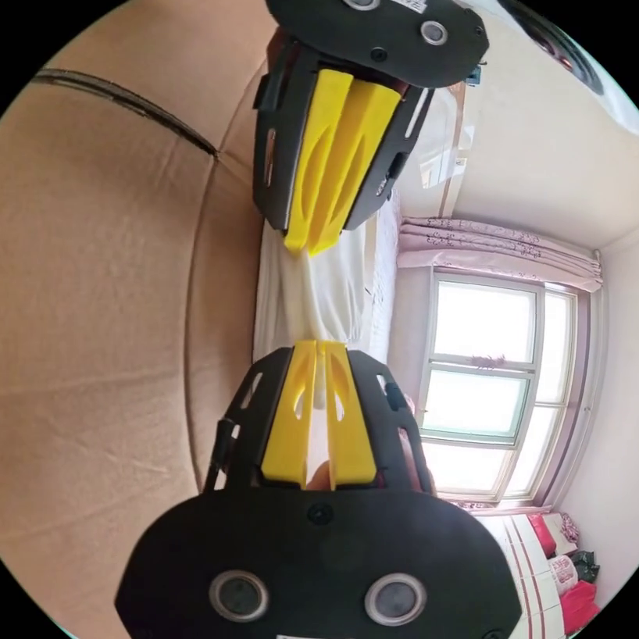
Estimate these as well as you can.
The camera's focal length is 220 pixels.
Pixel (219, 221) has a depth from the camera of 21cm.
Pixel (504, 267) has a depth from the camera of 238cm.
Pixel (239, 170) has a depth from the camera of 23cm.
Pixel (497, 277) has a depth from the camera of 265cm.
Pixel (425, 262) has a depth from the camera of 287cm.
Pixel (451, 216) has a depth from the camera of 266cm.
